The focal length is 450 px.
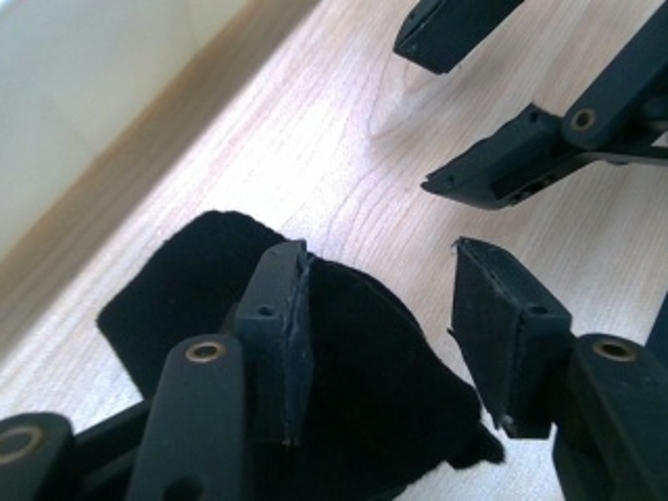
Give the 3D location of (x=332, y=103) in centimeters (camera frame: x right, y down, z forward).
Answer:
(0.0, -6.1, 18.6)

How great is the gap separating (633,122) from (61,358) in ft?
0.585

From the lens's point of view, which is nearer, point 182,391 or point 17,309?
point 182,391

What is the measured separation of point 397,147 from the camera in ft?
0.606

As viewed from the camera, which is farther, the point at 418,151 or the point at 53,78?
the point at 418,151

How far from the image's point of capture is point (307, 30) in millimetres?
194

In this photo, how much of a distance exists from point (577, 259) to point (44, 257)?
20.0cm

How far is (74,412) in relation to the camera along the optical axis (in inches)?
5.75

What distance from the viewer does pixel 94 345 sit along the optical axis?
15.2 centimetres

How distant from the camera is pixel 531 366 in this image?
69mm

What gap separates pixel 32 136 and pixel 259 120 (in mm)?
79

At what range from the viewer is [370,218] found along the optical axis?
6.90 inches

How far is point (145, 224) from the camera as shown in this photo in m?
0.165

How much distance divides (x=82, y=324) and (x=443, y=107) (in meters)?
0.162

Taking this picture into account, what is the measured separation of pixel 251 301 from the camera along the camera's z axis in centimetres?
7.7

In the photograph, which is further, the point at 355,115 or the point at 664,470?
the point at 355,115

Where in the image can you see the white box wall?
(19, 134)

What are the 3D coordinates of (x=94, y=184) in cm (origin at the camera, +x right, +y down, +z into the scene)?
(-8.8, -2.4, 16.6)

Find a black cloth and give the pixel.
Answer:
(385,416)
